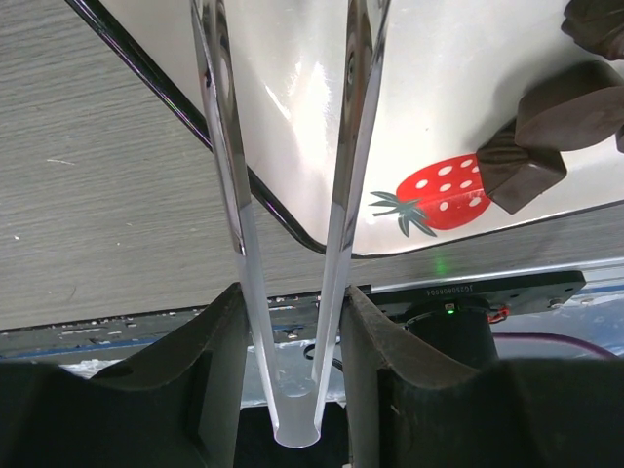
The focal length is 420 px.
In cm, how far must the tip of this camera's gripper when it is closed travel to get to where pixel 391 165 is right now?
7.0

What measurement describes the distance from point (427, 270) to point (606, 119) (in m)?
0.168

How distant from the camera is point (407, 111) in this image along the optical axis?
15.3 cm

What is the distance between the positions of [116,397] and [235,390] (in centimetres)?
7.4

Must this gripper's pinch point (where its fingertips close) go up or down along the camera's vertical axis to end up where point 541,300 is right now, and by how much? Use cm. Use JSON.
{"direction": "down", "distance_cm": 3.6}

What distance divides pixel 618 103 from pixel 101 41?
158 mm

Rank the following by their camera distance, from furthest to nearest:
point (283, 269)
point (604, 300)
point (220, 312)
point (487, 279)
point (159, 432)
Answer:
point (604, 300)
point (487, 279)
point (283, 269)
point (220, 312)
point (159, 432)

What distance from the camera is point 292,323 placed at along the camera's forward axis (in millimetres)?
369

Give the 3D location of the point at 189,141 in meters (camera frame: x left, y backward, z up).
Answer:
(0.047, -0.163, 0.036)

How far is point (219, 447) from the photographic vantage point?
0.092 m

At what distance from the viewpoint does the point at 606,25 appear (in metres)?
0.117

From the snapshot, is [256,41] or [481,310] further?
[481,310]

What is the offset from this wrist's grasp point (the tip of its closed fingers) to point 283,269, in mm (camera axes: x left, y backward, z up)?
(12, -124, -3)

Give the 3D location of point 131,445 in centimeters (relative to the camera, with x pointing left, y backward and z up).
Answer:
(2.3, -5.3, -2.7)

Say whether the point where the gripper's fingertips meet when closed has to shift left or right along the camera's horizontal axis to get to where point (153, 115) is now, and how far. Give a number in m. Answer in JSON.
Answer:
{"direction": "left", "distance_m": 0.049}

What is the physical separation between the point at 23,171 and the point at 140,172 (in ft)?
0.153

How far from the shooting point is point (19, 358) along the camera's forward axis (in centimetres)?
39.8

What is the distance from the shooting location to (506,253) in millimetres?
281

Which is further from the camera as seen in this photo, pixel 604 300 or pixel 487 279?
pixel 604 300

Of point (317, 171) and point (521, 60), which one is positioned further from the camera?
point (317, 171)

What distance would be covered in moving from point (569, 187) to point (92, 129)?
7.90 inches

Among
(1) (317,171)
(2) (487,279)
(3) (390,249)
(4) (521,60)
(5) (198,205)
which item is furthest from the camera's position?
(2) (487,279)

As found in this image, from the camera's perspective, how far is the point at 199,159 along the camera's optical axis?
0.563ft

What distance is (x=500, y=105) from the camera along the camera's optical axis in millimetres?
154

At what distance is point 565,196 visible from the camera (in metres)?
0.194

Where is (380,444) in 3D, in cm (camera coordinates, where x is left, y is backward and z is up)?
(-1.2, -7.1, -3.5)

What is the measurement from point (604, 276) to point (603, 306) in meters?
0.077
